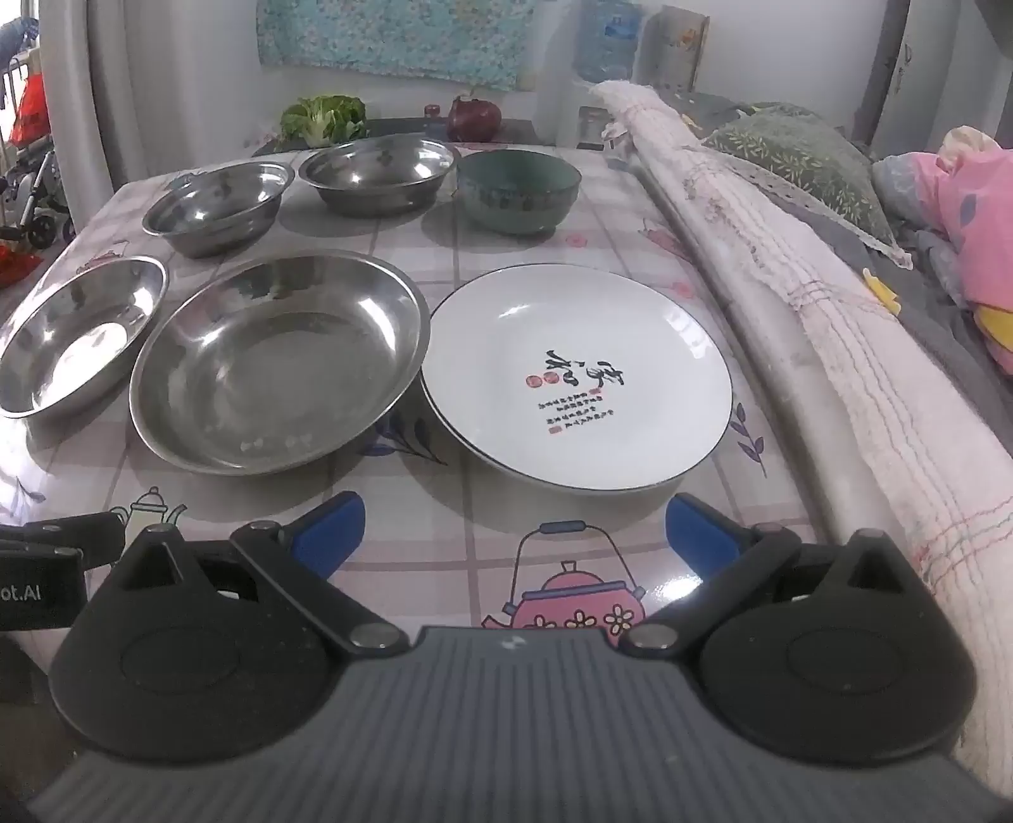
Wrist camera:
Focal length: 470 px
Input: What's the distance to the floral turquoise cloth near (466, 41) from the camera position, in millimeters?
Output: 1674 mm.
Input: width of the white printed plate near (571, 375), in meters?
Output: 0.175 m.
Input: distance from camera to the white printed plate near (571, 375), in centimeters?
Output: 28.9 cm.
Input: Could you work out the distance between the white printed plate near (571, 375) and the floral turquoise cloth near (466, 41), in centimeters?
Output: 207.1 cm.
